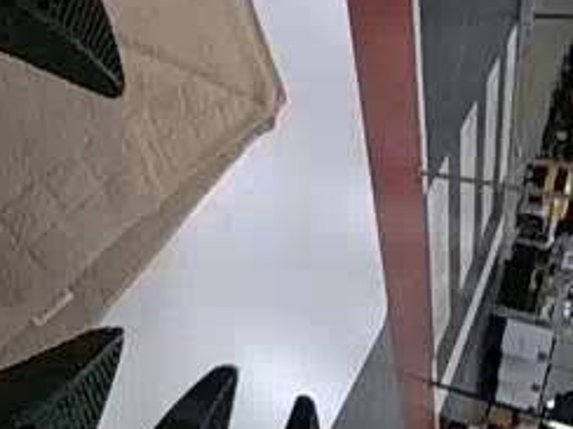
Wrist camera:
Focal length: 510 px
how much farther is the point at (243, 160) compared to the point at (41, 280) 6.3 in
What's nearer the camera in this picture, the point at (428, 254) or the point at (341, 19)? the point at (341, 19)
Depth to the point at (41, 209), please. 12.4 in
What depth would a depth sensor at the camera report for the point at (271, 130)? 19.8 in
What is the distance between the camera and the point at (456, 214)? 191.5 in
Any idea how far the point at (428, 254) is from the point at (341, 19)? 154.5 in
